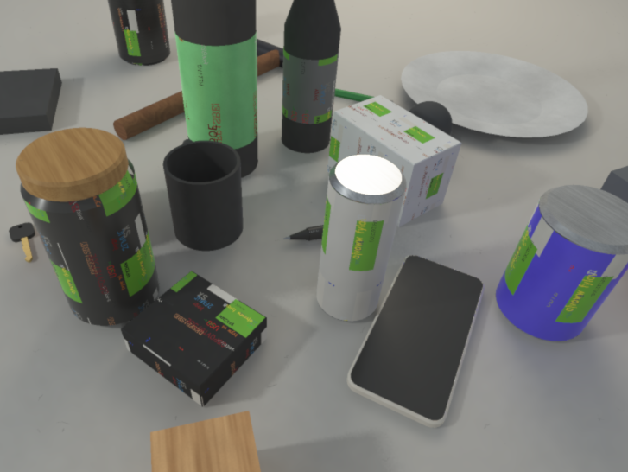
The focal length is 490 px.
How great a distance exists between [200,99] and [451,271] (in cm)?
28.6

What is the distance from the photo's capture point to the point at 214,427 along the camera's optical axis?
0.916ft

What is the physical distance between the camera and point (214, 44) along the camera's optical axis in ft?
1.42

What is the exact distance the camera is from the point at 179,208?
0.43 metres

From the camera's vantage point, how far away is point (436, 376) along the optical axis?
36.8cm

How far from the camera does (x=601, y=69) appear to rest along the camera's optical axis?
2.675ft

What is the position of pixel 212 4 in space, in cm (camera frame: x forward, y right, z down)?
(40.8, -8.5, -19.4)

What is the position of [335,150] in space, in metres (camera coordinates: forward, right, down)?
(0.531, 0.023, -0.092)

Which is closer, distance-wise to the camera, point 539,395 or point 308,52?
point 539,395

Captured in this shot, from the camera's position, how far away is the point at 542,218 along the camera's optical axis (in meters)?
0.36

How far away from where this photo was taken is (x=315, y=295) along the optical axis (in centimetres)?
42.7

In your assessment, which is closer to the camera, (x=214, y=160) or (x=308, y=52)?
(x=214, y=160)

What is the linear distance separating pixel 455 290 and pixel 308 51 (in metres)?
0.28

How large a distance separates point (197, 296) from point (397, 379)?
16.4 cm

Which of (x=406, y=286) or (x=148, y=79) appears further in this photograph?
(x=148, y=79)

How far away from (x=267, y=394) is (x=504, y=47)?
2.498 ft

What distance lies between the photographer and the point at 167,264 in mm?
442

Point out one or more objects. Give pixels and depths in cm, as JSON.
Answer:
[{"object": "key", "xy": [23, 236], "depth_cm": 44.9}, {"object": "box", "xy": [195, 336], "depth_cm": 35.5}, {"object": "mug", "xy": [205, 203], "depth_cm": 41.8}, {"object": "plate", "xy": [496, 93], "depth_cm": 72.0}]
